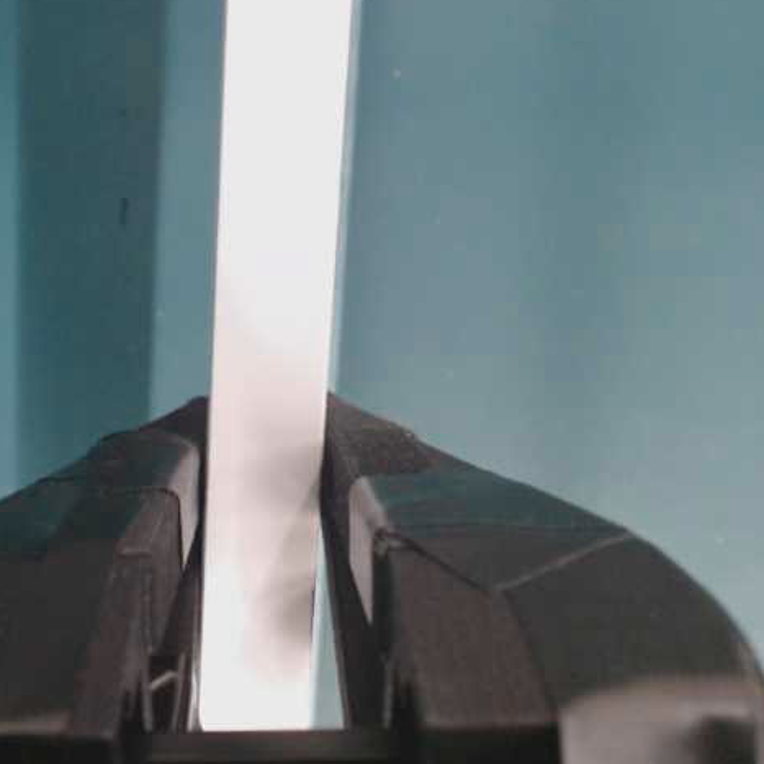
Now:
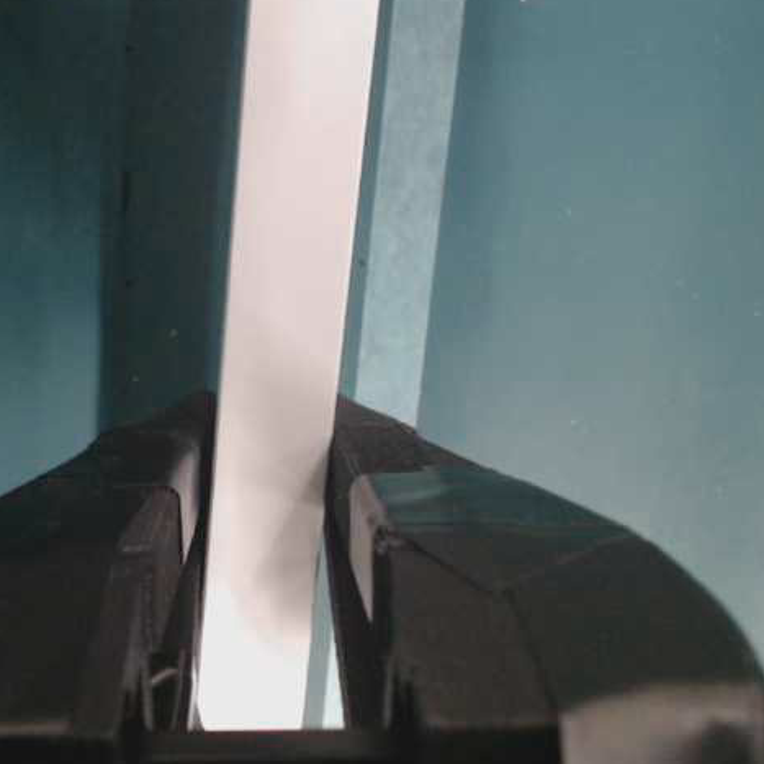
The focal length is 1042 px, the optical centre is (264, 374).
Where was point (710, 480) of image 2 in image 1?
[556, 417]
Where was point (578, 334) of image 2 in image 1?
[454, 314]
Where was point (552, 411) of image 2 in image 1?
[440, 369]
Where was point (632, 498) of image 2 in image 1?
[502, 432]
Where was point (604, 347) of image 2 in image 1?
[473, 322]
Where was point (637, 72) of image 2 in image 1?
[480, 136]
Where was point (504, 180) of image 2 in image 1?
[397, 209]
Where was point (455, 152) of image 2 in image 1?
[363, 190]
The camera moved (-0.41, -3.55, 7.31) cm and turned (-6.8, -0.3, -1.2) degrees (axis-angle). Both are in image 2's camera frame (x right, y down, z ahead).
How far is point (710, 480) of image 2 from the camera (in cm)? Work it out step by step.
In image 1: (556, 417)
Lens distortion: small
With the camera's turn undone = (556, 417) rotated by (6.8, 0.3, 1.2) degrees = (563, 299)
Disparity in y = 299 - 480 = -181 px
Pixels from centre = 299 - 374 = -75 px
Depth = (focal length * move down - pixels from centre * move ahead) / disparity = (1042 * (-3.55) - (-75) * 7.31) / (-181) = (-3699.1 - (-548.25)) / (-181) = -3150.85 / (-181) = 17.4 cm
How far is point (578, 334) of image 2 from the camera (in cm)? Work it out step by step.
In image 1: (454, 314)
Lens distortion: small
With the camera's turn undone = (454, 314) rotated by (6.8, 0.3, 1.2) degrees = (465, 193)
Disparity in y = 193 - 334 = -141 px
Pixels from centre = 193 - 374 = -181 px
Depth = (focal length * move down - pixels from centre * move ahead) / disparity = (1042 * (-3.55) - (-181) * 7.31) / (-141) = (-3699.1 - (-1323.11)) / (-141) = -2375.99 / (-141) = 16.9 cm
